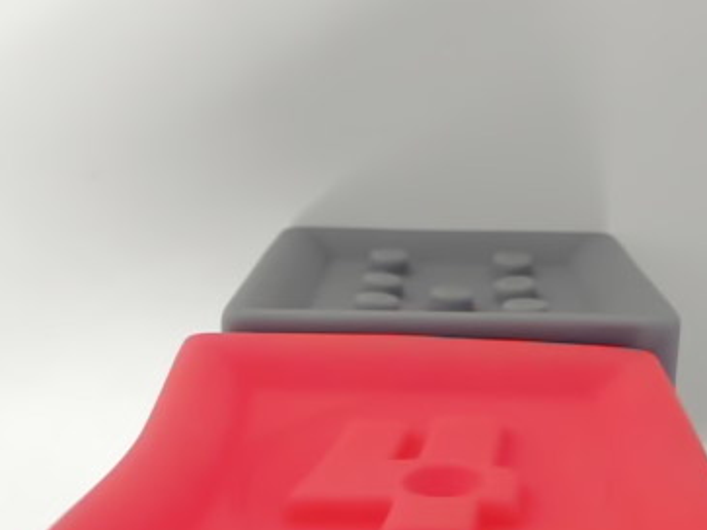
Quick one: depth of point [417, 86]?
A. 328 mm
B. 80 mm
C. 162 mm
C
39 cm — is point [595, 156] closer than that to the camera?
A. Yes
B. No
A
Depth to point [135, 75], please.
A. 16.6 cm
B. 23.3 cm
A
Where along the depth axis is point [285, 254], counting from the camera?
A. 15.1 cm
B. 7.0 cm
A
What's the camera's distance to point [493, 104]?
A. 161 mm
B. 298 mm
A
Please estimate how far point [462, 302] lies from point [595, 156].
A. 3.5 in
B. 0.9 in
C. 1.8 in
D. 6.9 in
C
